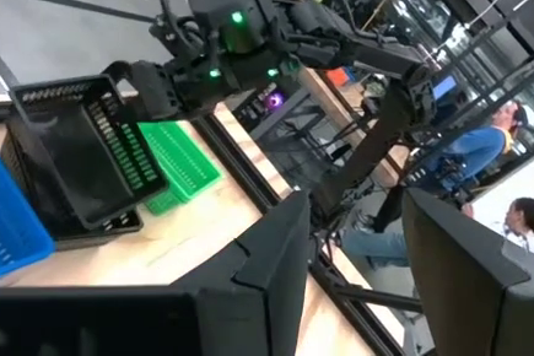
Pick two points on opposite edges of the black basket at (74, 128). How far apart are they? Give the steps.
Actual size ≈ 12.1 cm
Opposite edges: (35, 169), (130, 118)
Apparent size = √((130 − 35)² + (169 − 118)²) = 108 px
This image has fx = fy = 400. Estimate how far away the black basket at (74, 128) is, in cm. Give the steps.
Distance from the camera = focal length × actual size / apparent size = 400 × 12.1 / 108 = 44.8 cm
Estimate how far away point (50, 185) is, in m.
0.41
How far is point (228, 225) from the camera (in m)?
0.70
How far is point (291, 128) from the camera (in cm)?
297.5
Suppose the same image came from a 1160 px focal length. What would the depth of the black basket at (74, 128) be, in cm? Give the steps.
Distance from the camera = focal length × actual size / apparent size = 1160 × 12.1 / 108 = 130.0 cm
